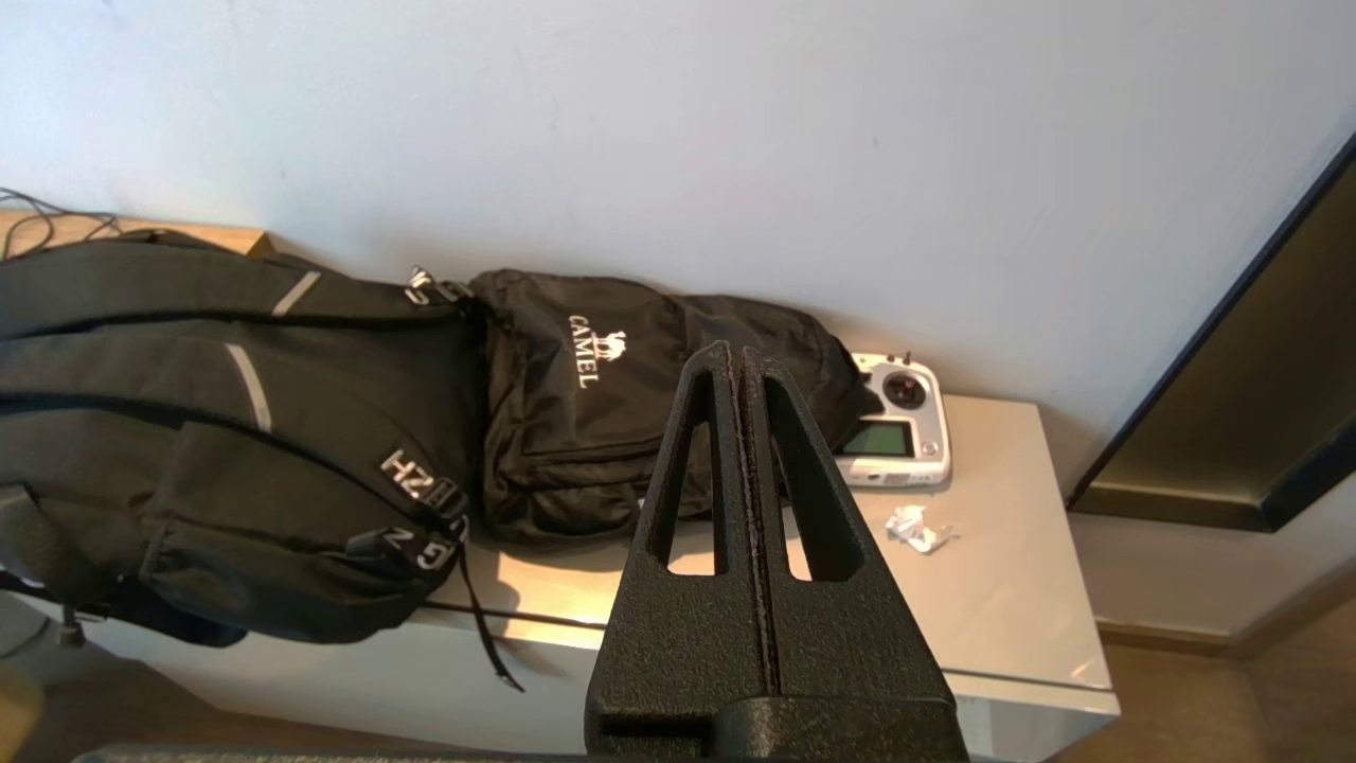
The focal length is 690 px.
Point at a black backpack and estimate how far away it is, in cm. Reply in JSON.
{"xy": [242, 393], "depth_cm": 48.4}
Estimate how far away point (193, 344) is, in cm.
49.6
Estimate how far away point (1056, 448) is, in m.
0.879
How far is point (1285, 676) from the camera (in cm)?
119.4
